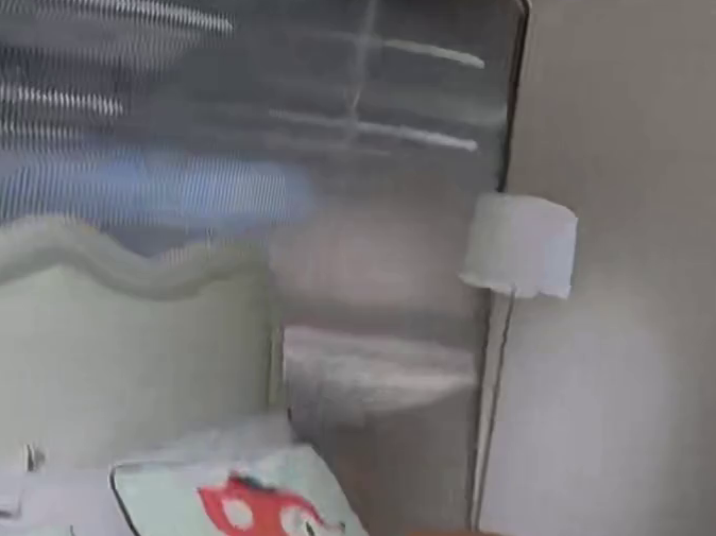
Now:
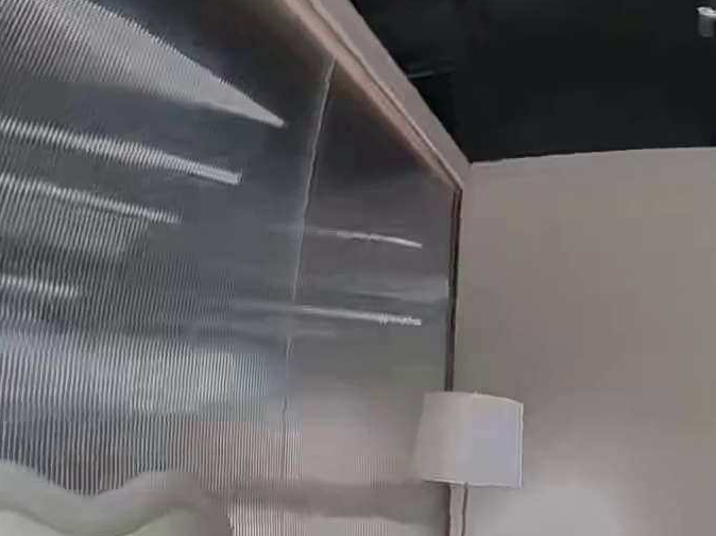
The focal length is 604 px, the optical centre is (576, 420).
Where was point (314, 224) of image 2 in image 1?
[379, 35]
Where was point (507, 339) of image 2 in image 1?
[564, 163]
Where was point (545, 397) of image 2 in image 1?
[597, 219]
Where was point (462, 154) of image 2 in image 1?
out of view
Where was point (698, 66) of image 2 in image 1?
out of view
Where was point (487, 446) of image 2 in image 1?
[537, 255]
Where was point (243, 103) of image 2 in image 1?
out of view
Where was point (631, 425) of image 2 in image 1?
[680, 256]
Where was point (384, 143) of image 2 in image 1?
out of view
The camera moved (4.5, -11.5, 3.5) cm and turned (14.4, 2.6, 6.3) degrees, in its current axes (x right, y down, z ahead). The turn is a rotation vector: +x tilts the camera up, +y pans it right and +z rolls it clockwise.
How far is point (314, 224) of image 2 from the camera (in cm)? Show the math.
In image 1: (379, 35)
Lens distortion: too large to triangulate
Estimated depth ≈ 170.0 cm
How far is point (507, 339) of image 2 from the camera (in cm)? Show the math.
In image 1: (564, 163)
Lens distortion: too large to triangulate
Estimated depth ≈ 273.0 cm
